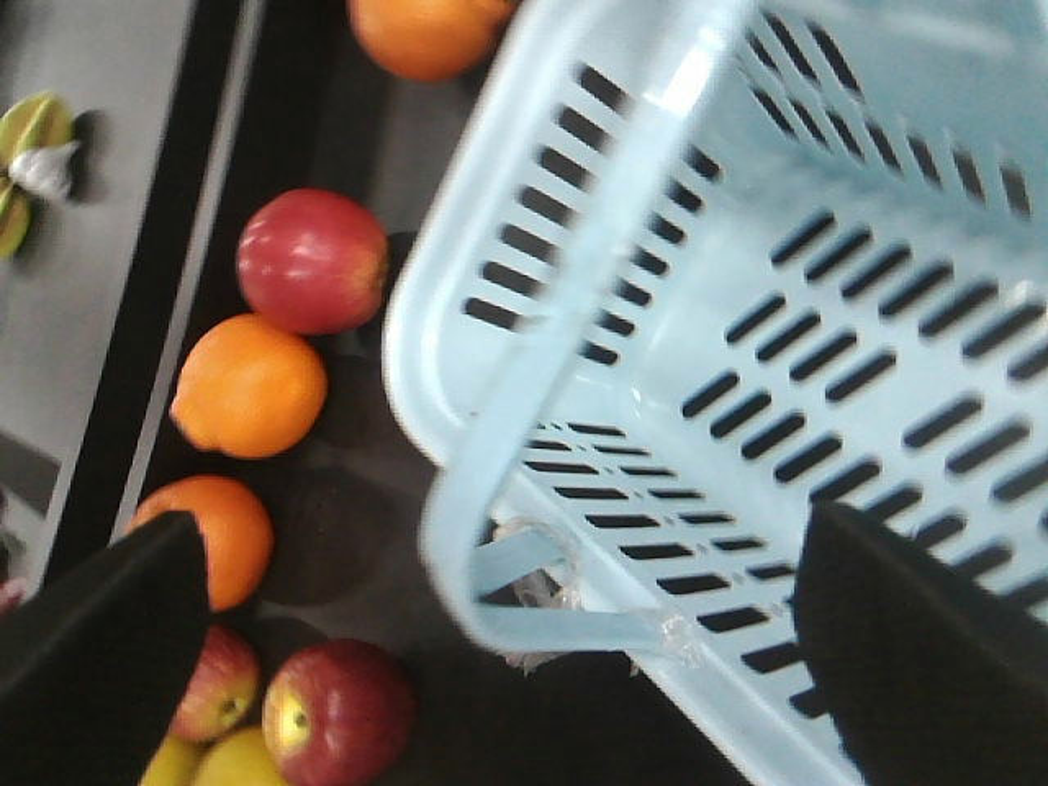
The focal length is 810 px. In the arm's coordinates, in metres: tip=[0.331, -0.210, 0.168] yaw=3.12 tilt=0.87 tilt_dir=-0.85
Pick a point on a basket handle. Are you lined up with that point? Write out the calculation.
Basket handle: at (693, 41)
Where the gripper would land if it went straight down: (899, 546)
Gap right in the image: about 0.019 m (measured in the arm's xy plane; from this camera angle, the point appears left of the landing spot)
Gap up in the image: about 0.096 m
Image right, in the arm's axes = (cos(yaw), sin(yaw)) = (cos(3.12), sin(3.12)) = (-1.000, 0.022)
Image up, in the arm's axes = (-sin(yaw), cos(yaw)) = (-0.022, -1.000)
Move = gap right * image right + gap up * image up = 0.019 * (-1.000, 0.022) + 0.096 * (-0.022, -1.000) = (-0.021, -0.096) m
New position = tip + move = (0.331, -0.210) + (-0.021, -0.096) = (0.310, -0.306) m
Distance to move = sqrt((-0.021)^2 + (-0.096)^2) = 0.098 m
Lined up (within 0.02 m)? 0.098 >= 0.02, so no
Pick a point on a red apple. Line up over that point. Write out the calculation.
Red apple: at (311, 252)
Where the gripper would land if it went straight down: (899, 546)
Gap right in the image: about -0.292 m
Gap up in the image: about 0.166 m
Image right, in the arm's axes = (cos(yaw), sin(yaw)) = (cos(3.12), sin(3.12)) = (-1.000, 0.022)
Image up, in the arm's axes = (-sin(yaw), cos(yaw)) = (-0.022, -1.000)
Move = gap right * image right + gap up * image up = -0.292 * (-1.000, 0.022) + 0.166 * (-0.022, -1.000) = (0.288, -0.172) m
New position = tip + move = (0.331, -0.210) + (0.288, -0.172) = (0.619, -0.382) m
Distance to move = sqrt(0.288^2 + (-0.172)^2) = 0.335 m
Lined up already (within 0.02 m)? 0.335 >= 0.02, so no
